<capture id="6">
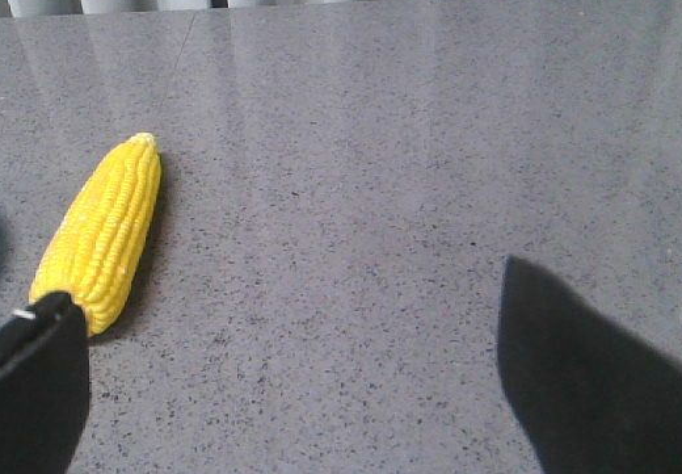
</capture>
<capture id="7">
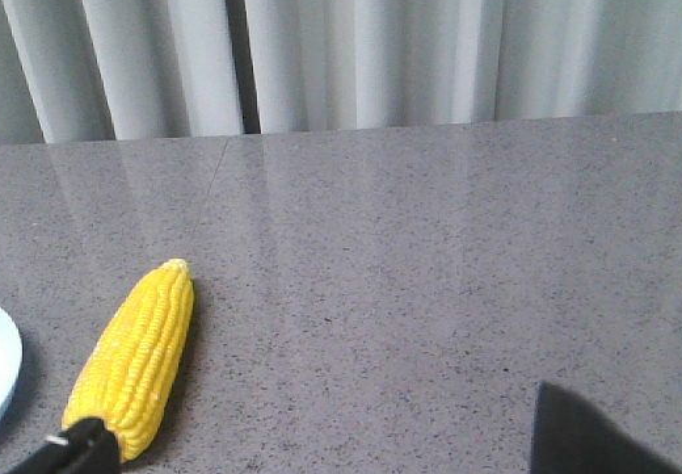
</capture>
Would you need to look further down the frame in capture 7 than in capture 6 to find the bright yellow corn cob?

Yes.

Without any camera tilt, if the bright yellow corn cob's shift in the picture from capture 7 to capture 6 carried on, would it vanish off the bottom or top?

Top.

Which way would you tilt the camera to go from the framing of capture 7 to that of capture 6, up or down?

Down.

